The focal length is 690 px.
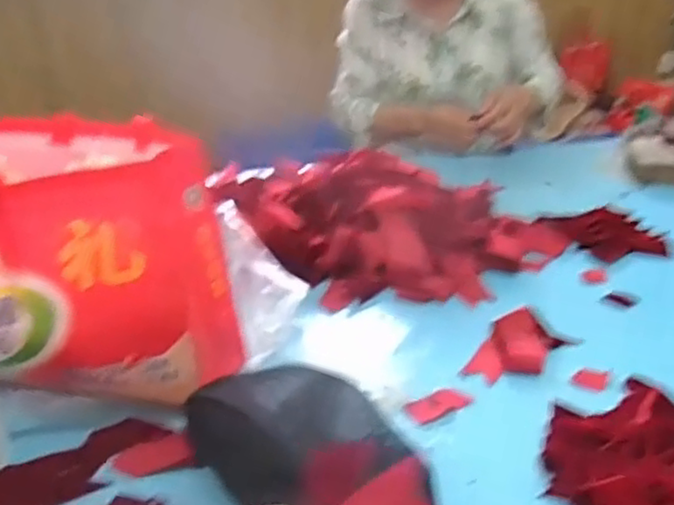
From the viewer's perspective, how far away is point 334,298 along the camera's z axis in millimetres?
899

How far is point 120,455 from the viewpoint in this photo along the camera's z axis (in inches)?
26.20

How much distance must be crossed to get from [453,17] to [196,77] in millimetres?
1430

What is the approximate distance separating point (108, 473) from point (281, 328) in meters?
0.240

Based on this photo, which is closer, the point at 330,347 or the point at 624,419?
the point at 624,419

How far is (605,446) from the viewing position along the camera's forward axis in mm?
582

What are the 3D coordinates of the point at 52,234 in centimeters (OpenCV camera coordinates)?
(-24.9, -1.6, 62.8)

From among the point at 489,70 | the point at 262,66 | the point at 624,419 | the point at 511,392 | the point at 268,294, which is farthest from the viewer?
the point at 262,66

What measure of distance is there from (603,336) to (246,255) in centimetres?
44.1

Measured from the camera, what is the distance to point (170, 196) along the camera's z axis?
0.658 m

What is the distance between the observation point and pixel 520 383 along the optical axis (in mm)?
729

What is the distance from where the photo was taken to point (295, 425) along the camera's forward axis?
0.585 meters

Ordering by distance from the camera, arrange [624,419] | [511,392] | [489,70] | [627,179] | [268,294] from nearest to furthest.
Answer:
[624,419]
[511,392]
[268,294]
[627,179]
[489,70]

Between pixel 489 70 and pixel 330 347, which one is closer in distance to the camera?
pixel 330 347

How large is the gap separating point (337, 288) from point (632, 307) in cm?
37.9

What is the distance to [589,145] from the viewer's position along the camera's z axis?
1.351 meters

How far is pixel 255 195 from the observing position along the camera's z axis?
3.332 feet

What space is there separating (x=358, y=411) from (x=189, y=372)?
184 mm

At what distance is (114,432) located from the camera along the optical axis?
68.8 cm

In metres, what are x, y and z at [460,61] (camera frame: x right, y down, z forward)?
(0.266, -0.410, 1.477)

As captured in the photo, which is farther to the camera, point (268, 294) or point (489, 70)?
point (489, 70)

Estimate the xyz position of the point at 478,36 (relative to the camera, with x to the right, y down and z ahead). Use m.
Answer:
(0.301, -0.458, 1.455)

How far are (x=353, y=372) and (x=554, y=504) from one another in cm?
29.3
